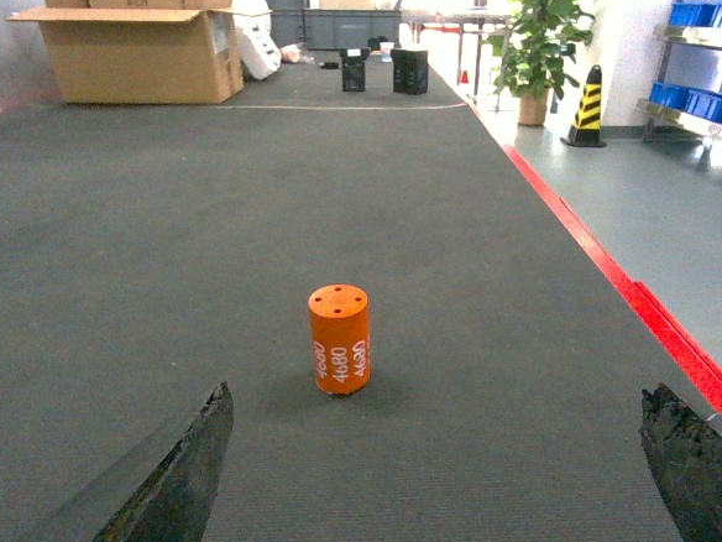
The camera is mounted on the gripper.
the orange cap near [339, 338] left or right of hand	left
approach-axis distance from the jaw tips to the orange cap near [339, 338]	0.214 m
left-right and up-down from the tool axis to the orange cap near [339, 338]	left: 0.051 m / down: 0.153 m
